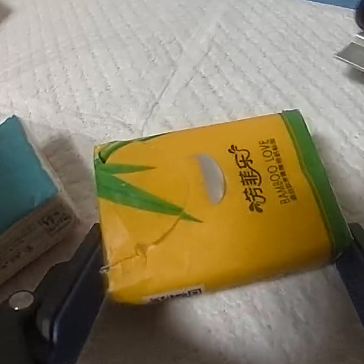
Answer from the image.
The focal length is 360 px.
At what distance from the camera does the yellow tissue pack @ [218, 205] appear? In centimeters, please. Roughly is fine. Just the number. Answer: 10
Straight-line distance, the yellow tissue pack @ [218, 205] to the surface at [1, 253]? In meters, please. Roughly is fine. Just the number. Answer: 0.08
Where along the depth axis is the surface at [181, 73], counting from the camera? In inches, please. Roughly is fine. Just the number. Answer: 7
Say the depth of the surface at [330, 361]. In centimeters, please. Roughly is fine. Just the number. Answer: 10
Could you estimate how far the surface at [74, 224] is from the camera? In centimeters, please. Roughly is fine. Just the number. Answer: 13
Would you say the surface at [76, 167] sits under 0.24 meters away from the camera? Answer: Yes.
